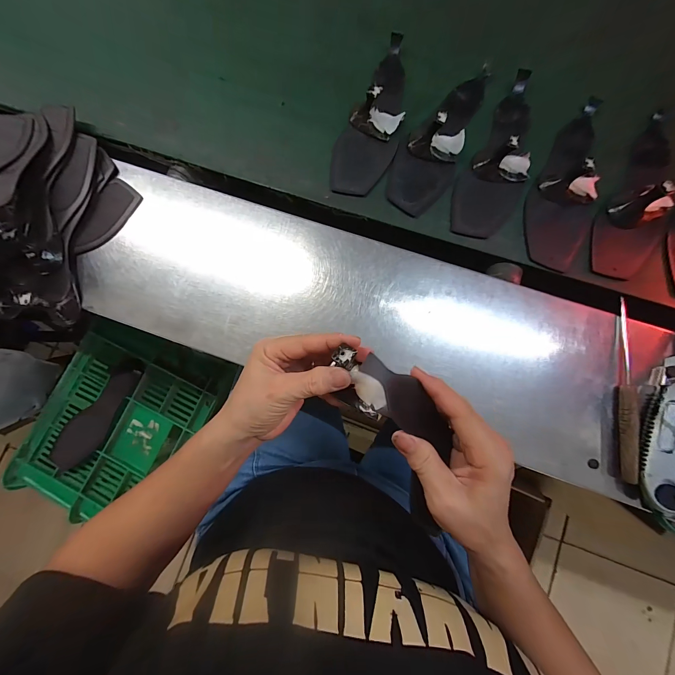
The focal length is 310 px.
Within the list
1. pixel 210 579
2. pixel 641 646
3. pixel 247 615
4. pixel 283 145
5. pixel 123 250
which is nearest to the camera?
pixel 247 615

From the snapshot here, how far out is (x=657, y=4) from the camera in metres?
0.43

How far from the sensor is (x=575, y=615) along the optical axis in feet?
3.47

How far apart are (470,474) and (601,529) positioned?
51.04 inches

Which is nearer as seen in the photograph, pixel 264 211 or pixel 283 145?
pixel 264 211

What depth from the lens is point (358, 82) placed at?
430 mm

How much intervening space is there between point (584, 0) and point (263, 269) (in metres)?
0.63

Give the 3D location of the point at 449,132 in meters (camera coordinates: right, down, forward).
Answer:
(0.149, -0.272, 0.405)

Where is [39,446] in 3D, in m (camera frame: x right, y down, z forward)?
(-0.573, 0.210, 0.586)

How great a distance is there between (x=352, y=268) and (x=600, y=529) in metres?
1.35

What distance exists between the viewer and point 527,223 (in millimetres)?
391

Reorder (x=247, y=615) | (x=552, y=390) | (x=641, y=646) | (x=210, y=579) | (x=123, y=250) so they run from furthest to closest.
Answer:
(x=641, y=646) > (x=123, y=250) > (x=552, y=390) > (x=210, y=579) > (x=247, y=615)

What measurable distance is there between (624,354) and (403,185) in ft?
1.07

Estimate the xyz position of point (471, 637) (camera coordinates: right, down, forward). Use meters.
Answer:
(0.086, 0.193, 0.196)

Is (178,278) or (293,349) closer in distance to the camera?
(293,349)

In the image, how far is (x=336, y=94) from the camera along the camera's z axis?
431 millimetres

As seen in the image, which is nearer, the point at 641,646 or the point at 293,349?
the point at 293,349

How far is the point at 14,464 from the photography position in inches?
22.98

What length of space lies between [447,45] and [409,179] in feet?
0.74

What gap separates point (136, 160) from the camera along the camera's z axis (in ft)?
1.36

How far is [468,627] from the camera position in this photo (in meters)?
0.20

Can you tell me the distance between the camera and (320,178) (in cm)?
41.8

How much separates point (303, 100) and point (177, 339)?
37.7cm
